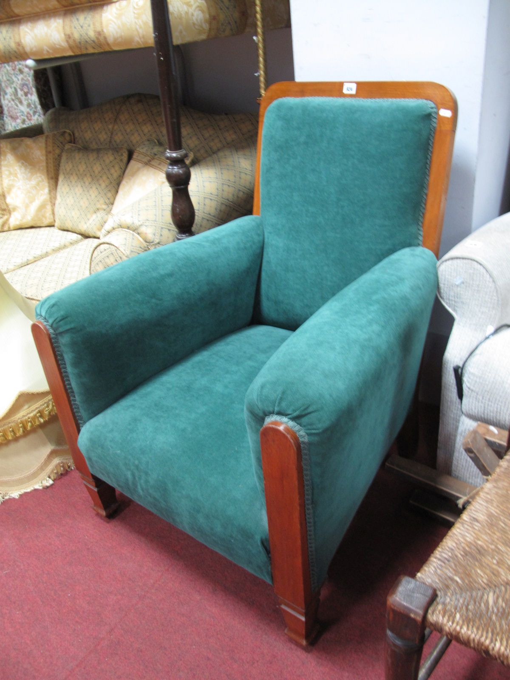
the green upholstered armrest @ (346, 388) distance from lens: 122.1 centimetres
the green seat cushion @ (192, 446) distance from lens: 147.0 centimetres
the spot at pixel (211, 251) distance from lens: 174.8 centimetres
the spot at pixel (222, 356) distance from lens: 172.2 centimetres
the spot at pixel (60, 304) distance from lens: 151.7 centimetres
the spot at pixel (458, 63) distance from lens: 163.1 centimetres
